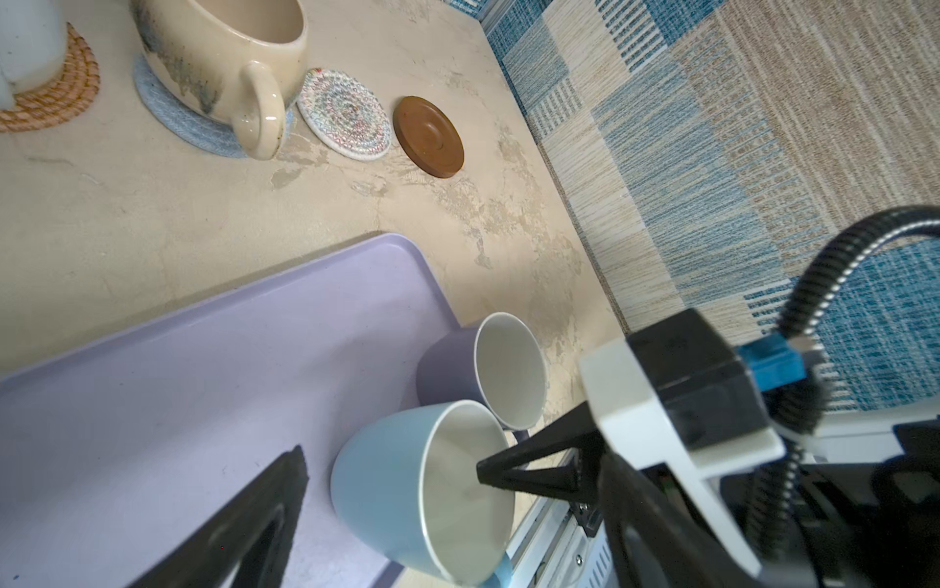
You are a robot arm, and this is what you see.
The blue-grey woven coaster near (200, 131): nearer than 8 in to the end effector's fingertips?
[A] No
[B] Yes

[A]

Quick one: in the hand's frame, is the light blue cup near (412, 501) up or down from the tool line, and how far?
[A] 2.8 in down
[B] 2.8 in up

[A]

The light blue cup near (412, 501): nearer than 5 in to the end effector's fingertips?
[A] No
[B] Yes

[B]

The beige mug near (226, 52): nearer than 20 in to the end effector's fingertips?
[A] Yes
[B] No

[A]

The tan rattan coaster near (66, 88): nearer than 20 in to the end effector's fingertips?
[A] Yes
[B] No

[A]

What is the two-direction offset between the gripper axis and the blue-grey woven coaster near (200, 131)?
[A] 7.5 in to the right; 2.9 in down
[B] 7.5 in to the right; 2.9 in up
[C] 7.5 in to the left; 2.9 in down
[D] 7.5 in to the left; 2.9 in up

[D]

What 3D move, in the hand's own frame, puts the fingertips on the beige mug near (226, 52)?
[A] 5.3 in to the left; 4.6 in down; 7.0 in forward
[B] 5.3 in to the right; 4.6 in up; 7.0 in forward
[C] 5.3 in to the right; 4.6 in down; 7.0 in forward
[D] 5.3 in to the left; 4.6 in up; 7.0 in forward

[D]

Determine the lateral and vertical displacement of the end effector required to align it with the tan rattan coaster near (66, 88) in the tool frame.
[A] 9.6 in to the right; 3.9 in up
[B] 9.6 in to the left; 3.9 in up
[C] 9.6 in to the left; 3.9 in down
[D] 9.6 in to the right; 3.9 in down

[B]

